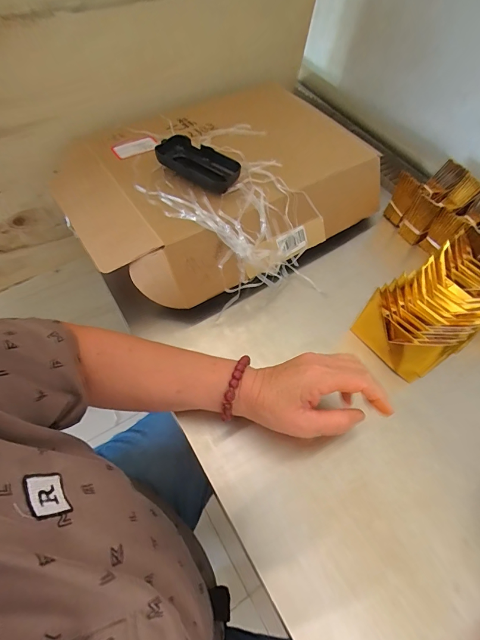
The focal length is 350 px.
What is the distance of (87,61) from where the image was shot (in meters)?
0.46

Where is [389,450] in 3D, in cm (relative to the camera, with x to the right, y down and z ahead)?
(16.0, 13.9, 37.1)

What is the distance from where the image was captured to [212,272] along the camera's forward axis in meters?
0.44

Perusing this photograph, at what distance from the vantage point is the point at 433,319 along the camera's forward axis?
42.6 cm

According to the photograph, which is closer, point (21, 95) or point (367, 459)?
point (367, 459)

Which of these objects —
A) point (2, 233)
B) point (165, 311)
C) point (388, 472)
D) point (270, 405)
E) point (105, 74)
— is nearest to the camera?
point (270, 405)

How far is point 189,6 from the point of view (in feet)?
1.61

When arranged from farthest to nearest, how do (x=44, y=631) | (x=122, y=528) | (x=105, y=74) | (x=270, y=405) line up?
(x=105, y=74)
(x=270, y=405)
(x=122, y=528)
(x=44, y=631)

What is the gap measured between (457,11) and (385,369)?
535 mm

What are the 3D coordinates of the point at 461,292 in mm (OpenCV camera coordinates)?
(287, -36, 448)

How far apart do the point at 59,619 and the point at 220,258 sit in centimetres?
34.7

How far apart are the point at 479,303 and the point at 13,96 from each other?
2.083 feet

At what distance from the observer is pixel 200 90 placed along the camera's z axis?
641 mm

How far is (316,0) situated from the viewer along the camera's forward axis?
24.30 inches

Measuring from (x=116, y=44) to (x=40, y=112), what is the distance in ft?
0.45

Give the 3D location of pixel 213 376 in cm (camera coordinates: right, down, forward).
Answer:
(-2.7, 5.7, 34.9)

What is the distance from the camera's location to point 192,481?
50.8cm

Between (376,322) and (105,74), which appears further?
(105,74)

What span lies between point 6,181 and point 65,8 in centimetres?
23.7

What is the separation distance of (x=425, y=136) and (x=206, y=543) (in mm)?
1073

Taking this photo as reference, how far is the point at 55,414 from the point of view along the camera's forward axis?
0.28 m

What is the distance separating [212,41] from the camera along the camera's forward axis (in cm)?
57.6

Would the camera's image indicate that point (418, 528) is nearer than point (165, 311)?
Yes
